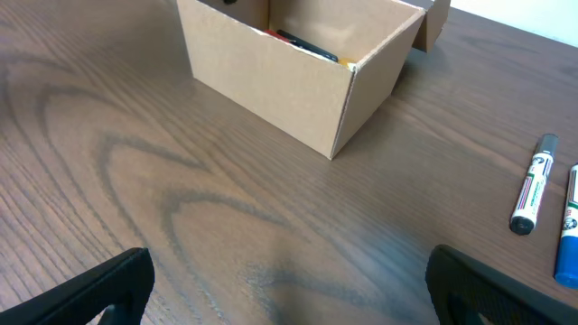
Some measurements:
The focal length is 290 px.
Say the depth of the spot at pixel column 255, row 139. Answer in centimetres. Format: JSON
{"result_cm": 28.9}

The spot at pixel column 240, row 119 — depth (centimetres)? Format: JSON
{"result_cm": 30.5}

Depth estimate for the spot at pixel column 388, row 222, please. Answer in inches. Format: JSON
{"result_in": 9.5}

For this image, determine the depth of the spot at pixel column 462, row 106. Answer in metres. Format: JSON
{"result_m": 0.344}

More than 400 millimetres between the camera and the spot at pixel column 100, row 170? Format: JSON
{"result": false}

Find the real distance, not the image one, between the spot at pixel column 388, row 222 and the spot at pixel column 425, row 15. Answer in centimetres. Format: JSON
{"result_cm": 20.3}

